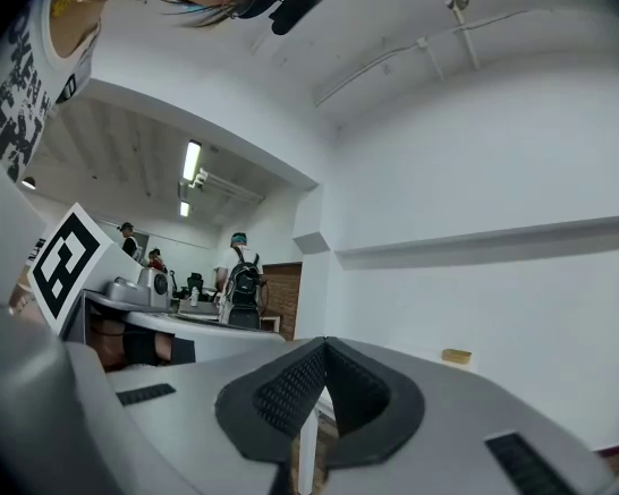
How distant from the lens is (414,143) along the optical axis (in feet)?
3.767

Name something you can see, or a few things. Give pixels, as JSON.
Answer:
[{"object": "backpack", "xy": [242, 288]}]

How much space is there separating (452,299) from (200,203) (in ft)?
18.689

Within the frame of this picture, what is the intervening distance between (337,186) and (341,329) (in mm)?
1414

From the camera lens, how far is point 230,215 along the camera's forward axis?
5.115 meters

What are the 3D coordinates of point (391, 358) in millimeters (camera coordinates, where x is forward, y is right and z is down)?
(70, 40, 56)

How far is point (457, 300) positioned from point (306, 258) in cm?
137.3

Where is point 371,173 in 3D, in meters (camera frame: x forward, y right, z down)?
(1.432, 0.555, -0.681)

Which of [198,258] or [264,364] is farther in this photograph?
[198,258]

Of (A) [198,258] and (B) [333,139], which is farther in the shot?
(A) [198,258]

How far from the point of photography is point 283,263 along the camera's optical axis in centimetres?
225.1

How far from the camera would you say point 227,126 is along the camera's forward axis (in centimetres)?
113.4

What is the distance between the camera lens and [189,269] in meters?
5.076

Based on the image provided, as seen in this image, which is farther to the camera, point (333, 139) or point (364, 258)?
point (333, 139)

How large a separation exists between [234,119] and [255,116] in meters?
0.223

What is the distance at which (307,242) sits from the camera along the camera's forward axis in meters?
1.677

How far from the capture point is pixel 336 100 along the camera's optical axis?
1645 mm

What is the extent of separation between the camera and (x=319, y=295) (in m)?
1.509
